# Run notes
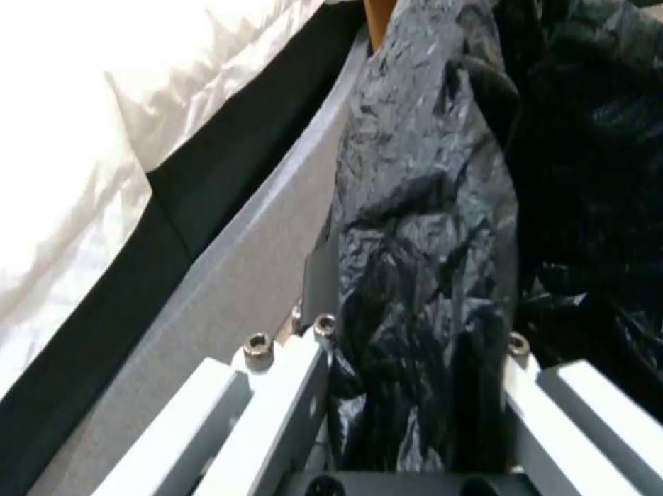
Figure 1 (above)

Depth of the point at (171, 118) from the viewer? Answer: 43.6 cm
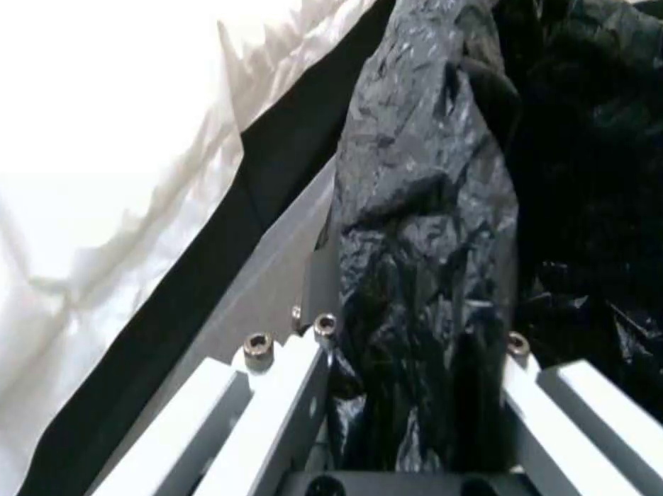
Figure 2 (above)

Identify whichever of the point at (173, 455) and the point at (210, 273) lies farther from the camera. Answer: The point at (210, 273)
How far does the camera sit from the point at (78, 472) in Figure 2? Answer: 32.2 cm
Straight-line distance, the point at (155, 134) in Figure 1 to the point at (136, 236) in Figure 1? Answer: 10.9 cm
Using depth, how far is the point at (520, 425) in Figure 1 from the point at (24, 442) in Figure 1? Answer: 47.4 cm
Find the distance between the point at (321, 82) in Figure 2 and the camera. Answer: 59.4 cm
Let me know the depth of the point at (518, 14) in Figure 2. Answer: 14.3 cm
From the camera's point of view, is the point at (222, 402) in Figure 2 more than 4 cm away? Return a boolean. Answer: True
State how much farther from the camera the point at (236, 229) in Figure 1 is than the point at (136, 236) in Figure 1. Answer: 12.0 cm
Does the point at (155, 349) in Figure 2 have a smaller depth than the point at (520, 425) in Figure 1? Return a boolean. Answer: False
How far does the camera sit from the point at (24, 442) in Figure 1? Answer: 35.3 cm
